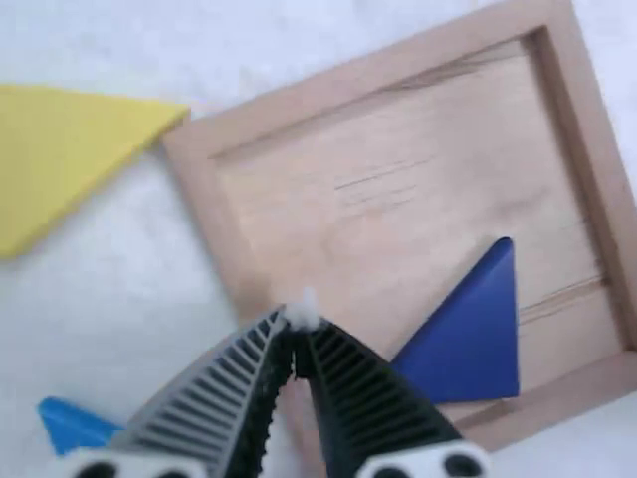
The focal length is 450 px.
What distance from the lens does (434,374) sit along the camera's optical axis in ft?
0.462

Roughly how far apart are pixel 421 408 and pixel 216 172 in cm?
8.4

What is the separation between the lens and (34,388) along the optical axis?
0.441 feet

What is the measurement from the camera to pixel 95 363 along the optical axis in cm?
13.5

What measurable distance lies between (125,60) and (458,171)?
0.102 m

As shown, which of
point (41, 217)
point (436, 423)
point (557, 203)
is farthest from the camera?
point (557, 203)

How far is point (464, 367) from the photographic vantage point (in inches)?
5.57

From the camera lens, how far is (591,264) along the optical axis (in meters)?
0.143

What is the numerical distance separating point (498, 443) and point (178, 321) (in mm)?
109

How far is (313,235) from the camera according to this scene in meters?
0.135

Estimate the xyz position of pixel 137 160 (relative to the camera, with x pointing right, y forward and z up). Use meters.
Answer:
(-0.052, 0.130, 0.023)

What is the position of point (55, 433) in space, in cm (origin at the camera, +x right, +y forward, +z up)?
(-7.6, 13.0, -5.6)

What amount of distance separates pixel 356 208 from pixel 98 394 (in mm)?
96

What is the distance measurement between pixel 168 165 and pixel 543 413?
14.0cm

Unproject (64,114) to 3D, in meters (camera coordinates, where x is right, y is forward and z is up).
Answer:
(-0.066, 0.118, 0.033)

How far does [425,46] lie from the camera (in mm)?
130

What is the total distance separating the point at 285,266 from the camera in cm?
13.5

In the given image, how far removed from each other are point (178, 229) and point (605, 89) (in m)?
0.137

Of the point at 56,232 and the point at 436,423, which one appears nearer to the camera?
the point at 436,423

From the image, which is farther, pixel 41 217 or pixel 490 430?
pixel 490 430

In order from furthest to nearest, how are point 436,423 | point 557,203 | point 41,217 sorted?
point 557,203 → point 41,217 → point 436,423

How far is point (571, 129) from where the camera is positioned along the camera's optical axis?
0.448ft
